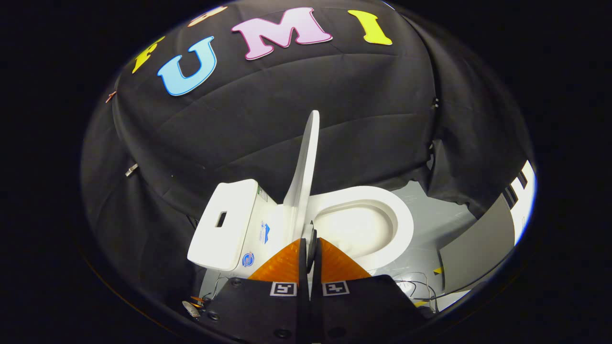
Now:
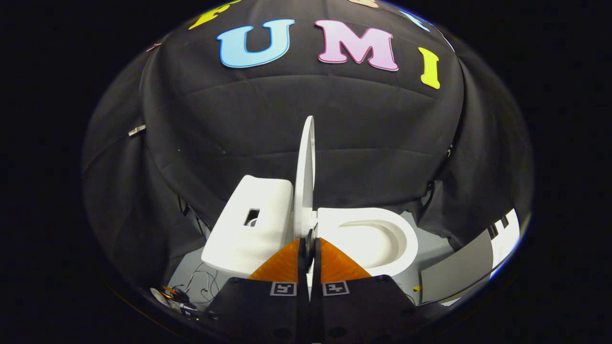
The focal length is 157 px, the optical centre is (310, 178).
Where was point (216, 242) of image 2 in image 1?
[197, 245]
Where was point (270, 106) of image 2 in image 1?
[223, 116]
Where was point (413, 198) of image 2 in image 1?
[415, 164]
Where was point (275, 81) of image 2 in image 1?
[218, 93]
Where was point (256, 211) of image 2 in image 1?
[224, 213]
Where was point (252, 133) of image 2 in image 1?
[219, 144]
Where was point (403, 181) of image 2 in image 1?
[394, 150]
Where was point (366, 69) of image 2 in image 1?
[297, 49]
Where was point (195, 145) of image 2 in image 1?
[181, 168]
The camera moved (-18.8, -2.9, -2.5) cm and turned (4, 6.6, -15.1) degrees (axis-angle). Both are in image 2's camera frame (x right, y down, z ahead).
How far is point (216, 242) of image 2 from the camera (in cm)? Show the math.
In image 1: (197, 245)
Lens distortion: too large to triangulate
Depth ≈ 29.9 cm
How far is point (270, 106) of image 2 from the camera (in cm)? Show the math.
In image 1: (223, 116)
Lens distortion: too large to triangulate
Depth ≈ 56.6 cm
